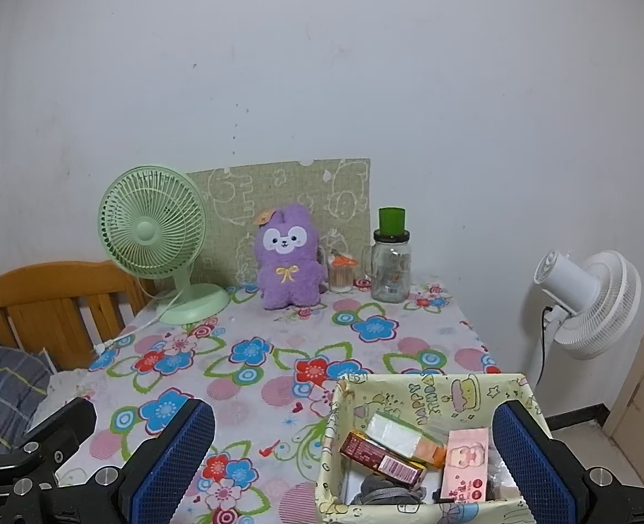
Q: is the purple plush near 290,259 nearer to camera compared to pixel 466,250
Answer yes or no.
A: Yes
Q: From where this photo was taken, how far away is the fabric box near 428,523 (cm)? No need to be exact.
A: 17 cm
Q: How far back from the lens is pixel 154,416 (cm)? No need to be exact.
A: 40 cm
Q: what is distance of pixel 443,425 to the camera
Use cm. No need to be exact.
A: 32 cm
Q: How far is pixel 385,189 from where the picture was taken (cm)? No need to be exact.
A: 75 cm
